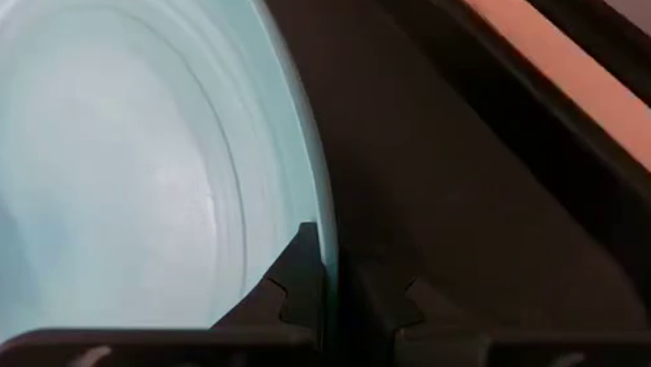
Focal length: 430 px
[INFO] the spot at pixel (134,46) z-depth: 13.7 cm
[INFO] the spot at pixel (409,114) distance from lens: 18.4 cm
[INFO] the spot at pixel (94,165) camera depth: 15.0 cm
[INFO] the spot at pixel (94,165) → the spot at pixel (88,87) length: 2.9 cm
